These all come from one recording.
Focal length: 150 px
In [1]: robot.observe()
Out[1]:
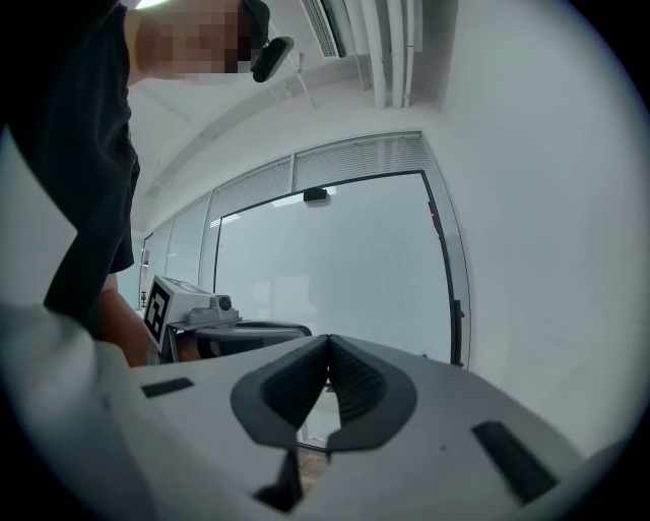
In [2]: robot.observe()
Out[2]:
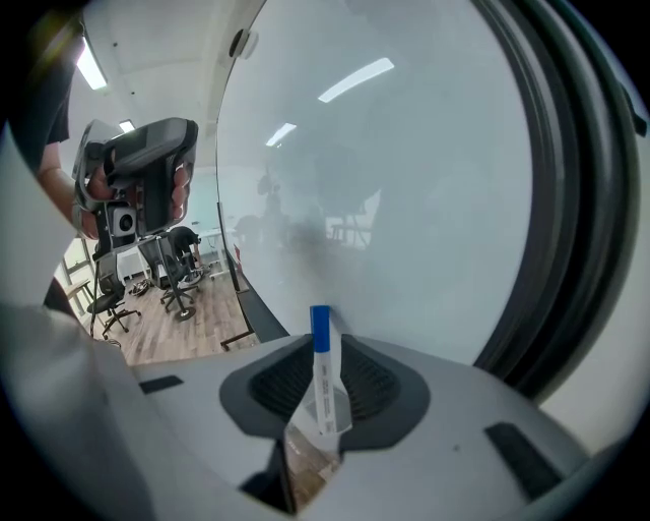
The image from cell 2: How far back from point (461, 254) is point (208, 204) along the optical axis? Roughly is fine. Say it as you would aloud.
Three hundred twenty-five centimetres.
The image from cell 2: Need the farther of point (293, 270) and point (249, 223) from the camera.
Point (249, 223).
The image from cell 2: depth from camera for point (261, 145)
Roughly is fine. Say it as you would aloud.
Twenty centimetres.
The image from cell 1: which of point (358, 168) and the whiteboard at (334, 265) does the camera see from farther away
Point (358, 168).
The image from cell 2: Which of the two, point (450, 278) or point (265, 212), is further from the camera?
Point (265, 212).
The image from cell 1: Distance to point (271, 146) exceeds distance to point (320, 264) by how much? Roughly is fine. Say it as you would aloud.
Sixty-six centimetres.
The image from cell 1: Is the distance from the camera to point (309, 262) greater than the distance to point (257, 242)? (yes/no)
No.
